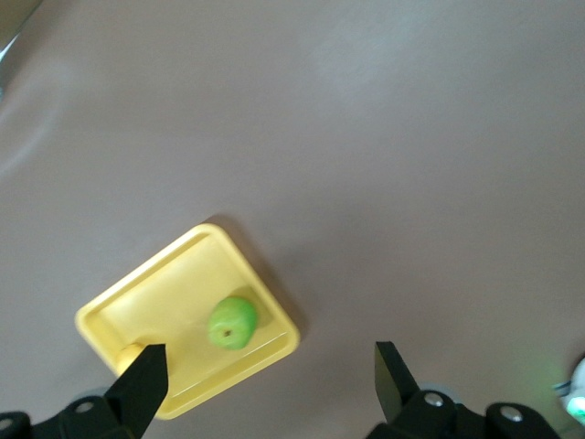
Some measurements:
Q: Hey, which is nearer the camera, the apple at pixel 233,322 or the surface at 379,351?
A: the surface at 379,351
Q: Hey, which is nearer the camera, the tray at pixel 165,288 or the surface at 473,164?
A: the surface at 473,164
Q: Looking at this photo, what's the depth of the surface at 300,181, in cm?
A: about 55.1cm
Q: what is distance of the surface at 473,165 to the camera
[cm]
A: about 52.0cm
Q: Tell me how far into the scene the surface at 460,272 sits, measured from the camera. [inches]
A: about 22.2in
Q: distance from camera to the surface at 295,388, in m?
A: about 0.648m
